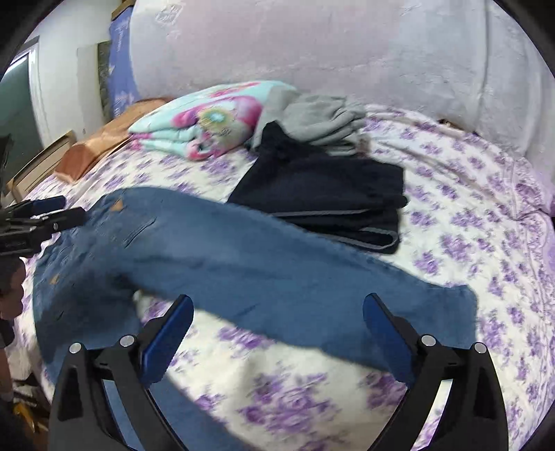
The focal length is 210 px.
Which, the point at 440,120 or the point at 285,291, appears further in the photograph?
the point at 440,120

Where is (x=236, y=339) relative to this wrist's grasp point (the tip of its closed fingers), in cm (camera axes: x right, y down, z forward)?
(-4.3, 6.6, 6.4)

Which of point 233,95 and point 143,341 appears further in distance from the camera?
point 233,95

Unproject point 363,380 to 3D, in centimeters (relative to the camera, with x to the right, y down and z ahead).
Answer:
(7.9, 13.5, 15.6)

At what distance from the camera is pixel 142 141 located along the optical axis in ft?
1.68

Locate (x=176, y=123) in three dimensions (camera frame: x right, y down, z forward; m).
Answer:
(-0.247, -0.271, 0.420)

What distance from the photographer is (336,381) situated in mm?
158

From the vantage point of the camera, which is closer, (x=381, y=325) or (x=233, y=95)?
(x=381, y=325)

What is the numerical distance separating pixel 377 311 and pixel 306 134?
376 millimetres

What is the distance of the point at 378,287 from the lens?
211 mm

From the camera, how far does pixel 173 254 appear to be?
0.25 metres

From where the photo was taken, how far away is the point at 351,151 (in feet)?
1.28

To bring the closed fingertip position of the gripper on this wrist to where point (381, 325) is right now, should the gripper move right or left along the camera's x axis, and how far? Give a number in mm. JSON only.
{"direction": "right", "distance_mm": 47}

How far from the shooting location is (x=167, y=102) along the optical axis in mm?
728

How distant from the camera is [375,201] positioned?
258mm

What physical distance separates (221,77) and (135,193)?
669mm

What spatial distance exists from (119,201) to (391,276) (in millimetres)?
440

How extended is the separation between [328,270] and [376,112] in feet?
1.73

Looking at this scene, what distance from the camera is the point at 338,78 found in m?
0.52

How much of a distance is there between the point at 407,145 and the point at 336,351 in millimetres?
511

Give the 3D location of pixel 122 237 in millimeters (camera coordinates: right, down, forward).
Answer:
(-233, 1, 257)

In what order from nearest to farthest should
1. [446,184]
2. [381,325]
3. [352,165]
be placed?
[381,325] < [352,165] < [446,184]

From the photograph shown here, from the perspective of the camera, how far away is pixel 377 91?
18.97 inches

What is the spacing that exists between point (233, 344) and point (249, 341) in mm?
17

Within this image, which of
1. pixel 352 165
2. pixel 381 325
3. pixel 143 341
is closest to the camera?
pixel 143 341

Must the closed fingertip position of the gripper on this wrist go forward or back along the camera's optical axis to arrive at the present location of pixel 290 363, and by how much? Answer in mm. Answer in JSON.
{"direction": "forward", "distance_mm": 45}

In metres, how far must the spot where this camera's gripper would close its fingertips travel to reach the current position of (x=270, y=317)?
0.08
